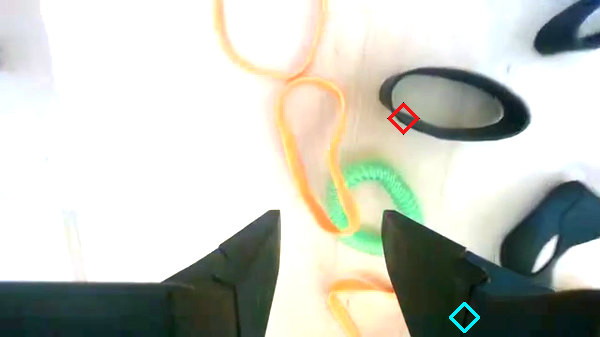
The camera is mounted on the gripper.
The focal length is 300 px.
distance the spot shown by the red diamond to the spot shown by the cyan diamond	80 mm
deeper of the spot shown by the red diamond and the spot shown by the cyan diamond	the spot shown by the red diamond
